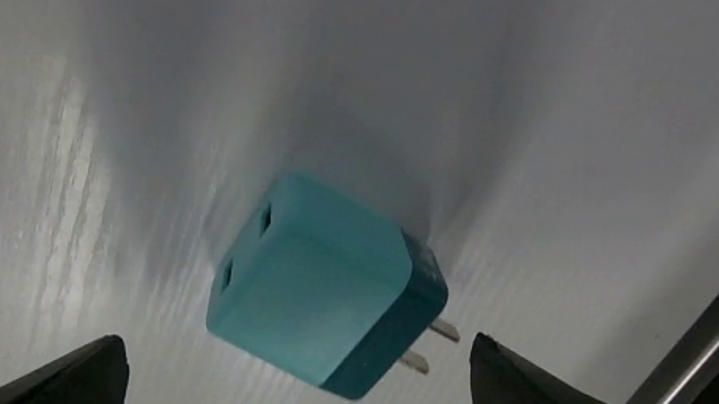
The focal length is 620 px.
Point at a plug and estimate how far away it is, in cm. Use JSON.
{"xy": [324, 290], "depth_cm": 13.4}
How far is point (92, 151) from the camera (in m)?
0.14
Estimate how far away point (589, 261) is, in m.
0.17
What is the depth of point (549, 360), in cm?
18.8
